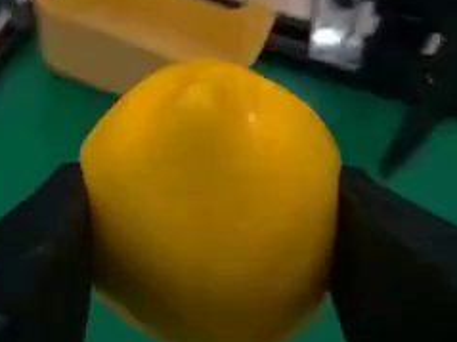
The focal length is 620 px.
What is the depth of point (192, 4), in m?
0.62
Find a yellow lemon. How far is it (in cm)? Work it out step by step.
Position in the image: (209, 153)
Edge pixels: (90, 203), (334, 223)
Apparent size = √((334 − 90)² + (223 − 203)²) = 245 px
Physical size ≈ 3.7 cm
Distance = focal length × physical size / apparent size = 620 × 3.7 / 245 = 9.4 cm
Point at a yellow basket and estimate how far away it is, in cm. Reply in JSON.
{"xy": [115, 31], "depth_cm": 52.7}
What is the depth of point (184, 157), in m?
0.09
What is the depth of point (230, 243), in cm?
8.7
